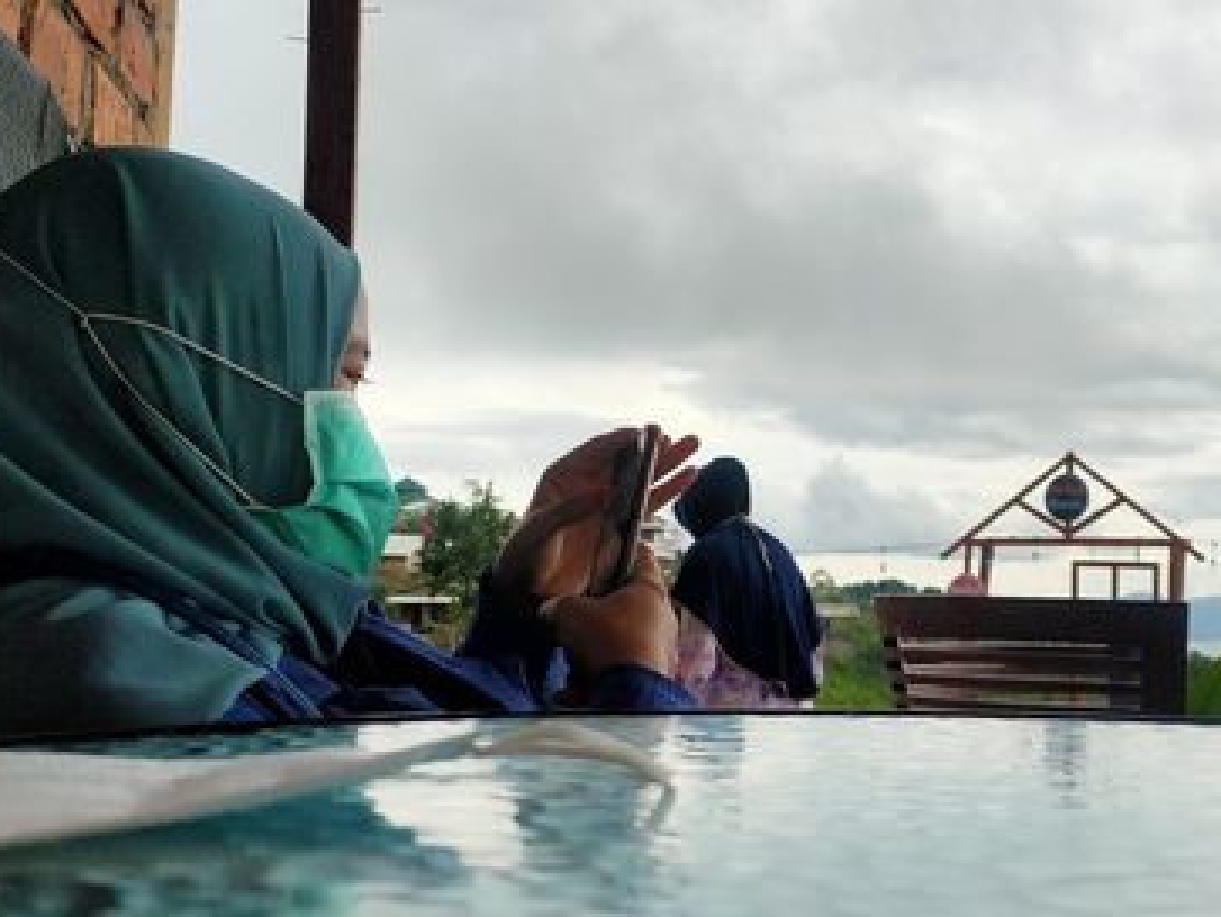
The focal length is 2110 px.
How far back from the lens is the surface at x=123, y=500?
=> 136 cm
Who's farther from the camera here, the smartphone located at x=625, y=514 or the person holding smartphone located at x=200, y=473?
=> the smartphone
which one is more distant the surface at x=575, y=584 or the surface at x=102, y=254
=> the surface at x=575, y=584
